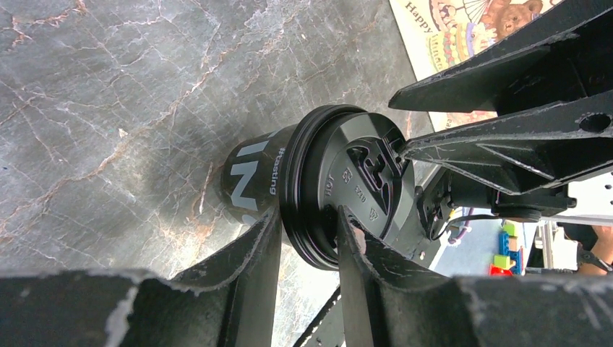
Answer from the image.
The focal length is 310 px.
Question: Determine whether the gripper is lined up with the black lid located at <343, 169> to a tolerance of 1 cm. Answer yes or no.
Answer: No.

Question: In gripper-forward terms, how far away is the black lid located at <343, 169> from the tips, in cm?
Answer: Around 1.5 cm.

